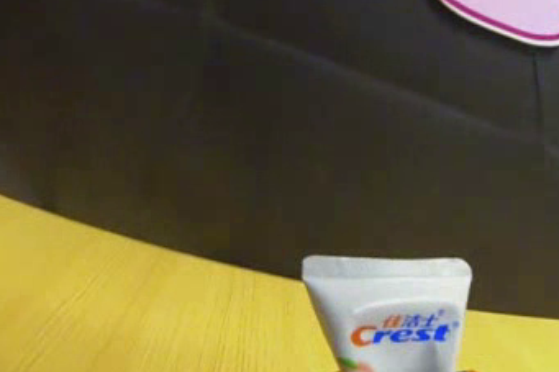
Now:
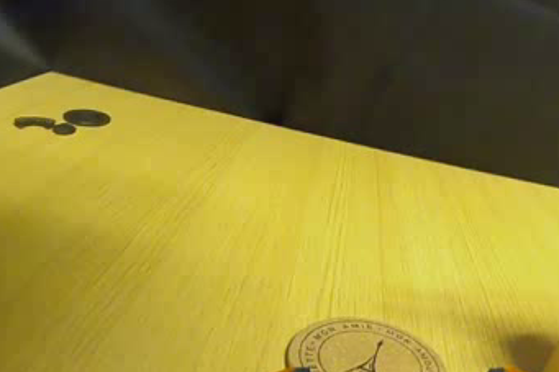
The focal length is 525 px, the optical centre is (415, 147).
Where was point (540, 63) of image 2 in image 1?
[349, 142]
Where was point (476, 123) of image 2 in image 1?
[269, 220]
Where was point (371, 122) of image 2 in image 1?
[138, 214]
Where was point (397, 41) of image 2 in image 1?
[160, 112]
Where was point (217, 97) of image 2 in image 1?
out of view
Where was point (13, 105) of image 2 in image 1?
out of view
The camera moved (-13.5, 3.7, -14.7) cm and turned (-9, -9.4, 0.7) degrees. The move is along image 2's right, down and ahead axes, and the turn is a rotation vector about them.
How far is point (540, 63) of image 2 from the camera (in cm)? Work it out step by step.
In image 1: (349, 142)
Lens distortion: too large to triangulate
Depth by eye ≈ 62.4 cm
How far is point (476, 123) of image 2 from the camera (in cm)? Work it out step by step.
In image 1: (269, 220)
Lens distortion: too large to triangulate
Depth by eye ≈ 65.9 cm
